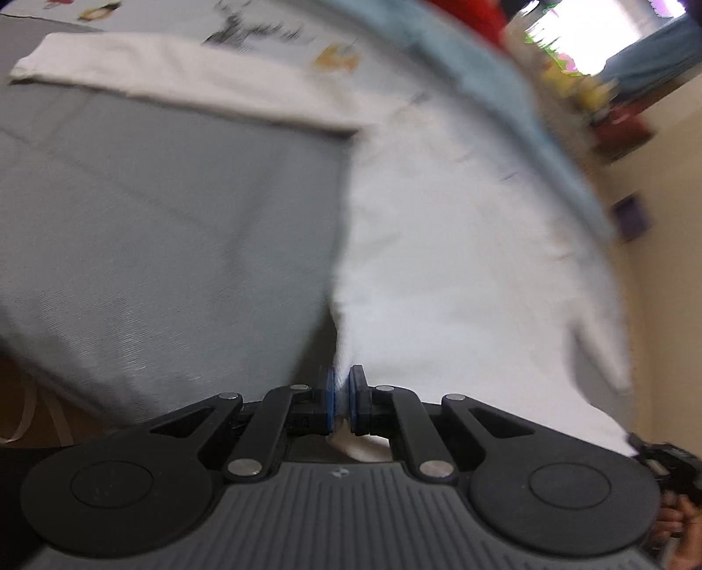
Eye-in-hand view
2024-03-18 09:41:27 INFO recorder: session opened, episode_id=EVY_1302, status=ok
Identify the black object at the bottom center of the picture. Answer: A robot-style gripper with two jaws
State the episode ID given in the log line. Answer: EVY_1302
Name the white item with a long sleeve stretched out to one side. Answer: A long-sleeved garment, such as a shirt
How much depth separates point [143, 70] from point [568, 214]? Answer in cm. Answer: Roughly 55.3 centimetres.
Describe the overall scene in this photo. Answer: A white long-sleeved garment is spread out on a grey cloth-covered surface, with a black gripper in the foreground. Light blue fabric and a patterned white cloth lie beyond it, and the background is blurry with a bright area at the top right. Part of a hand and another dark gripper can be seen at the lower right edge.
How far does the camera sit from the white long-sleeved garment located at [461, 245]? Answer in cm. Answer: Roughly 41.0 centimetres.
